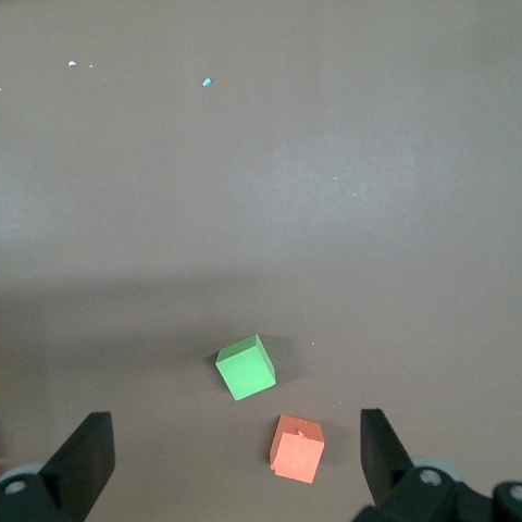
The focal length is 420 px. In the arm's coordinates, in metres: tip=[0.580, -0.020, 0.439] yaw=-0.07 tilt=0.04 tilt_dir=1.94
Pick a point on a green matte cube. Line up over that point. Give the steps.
Green matte cube: at (245, 368)
Where the gripper would land: (261, 280)
Error right in the image ≈ -0.021 m
Error up in the image ≈ -0.110 m
Image right, in the arm's axes = (cos(yaw), sin(yaw)) = (cos(-0.07), sin(-0.07)) = (0.998, -0.070)
Image up, in the arm's axes = (-sin(yaw), cos(yaw)) = (0.070, 0.998)
Move = error right × image right + error up × image up = -0.021 × (0.998, -0.070) + (-0.110) × (0.070, 0.998) = (-0.029, -0.108) m
Goal = tip + move = (0.580, -0.020) + (-0.029, -0.108) = (0.551, -0.128) m
Length of the move = √((-0.029)² + (-0.108)²) = 0.112 m
Lined up to begin with (within 0.02 m)? 0.112 ≥ 0.02, so no
